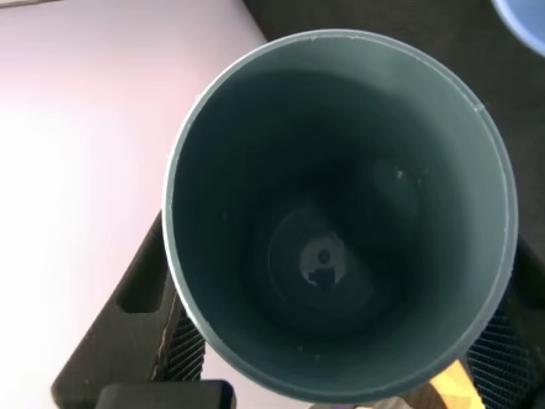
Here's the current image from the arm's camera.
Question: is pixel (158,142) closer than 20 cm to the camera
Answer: nope

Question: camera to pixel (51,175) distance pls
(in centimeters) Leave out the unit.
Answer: 35.2

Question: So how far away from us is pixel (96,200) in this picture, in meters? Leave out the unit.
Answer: 0.363

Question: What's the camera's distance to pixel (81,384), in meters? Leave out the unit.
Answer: 0.071

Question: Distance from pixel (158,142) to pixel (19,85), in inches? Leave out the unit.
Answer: 5.0

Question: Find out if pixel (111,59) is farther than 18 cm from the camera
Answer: yep

